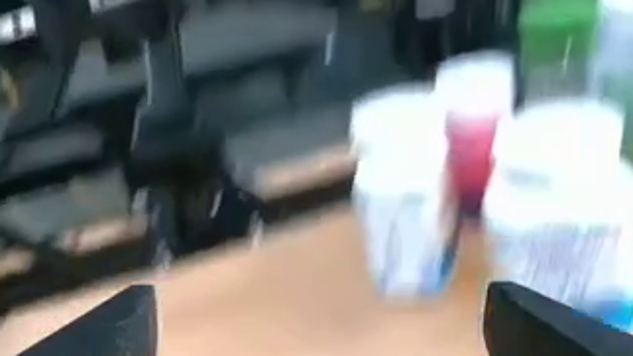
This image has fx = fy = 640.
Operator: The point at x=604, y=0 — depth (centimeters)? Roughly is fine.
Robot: ~29 cm
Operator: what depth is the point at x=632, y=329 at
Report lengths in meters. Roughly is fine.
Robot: ~0.24 m
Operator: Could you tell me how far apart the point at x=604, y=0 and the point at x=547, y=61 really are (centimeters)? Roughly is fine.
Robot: ~7 cm
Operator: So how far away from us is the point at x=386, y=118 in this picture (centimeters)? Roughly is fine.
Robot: ~28 cm
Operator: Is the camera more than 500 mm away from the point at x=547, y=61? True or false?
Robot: false
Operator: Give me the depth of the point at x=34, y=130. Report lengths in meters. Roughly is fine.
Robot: ~1.09 m
